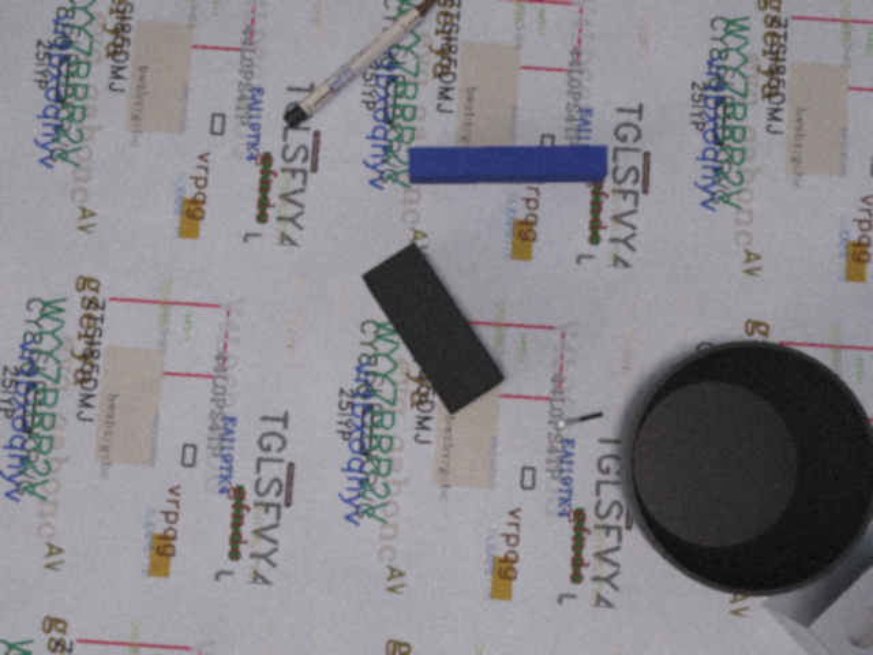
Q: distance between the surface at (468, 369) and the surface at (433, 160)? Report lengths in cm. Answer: approximately 11.1 centimeters
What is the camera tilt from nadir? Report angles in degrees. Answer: approximately 6°
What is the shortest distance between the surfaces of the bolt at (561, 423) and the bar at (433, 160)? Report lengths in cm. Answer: approximately 12.0 centimeters
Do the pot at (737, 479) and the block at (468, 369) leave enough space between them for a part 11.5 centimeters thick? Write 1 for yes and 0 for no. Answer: 0
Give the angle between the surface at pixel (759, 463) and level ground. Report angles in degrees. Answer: approximately 0°
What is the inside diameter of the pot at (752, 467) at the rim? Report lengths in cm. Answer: approximately 10.9 centimeters
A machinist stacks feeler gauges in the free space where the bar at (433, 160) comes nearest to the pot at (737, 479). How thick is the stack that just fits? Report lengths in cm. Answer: approximately 10.4 centimeters
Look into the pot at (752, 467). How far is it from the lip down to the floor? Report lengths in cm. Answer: approximately 6.9 centimeters
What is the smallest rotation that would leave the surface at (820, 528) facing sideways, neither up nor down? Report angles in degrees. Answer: approximately 10°
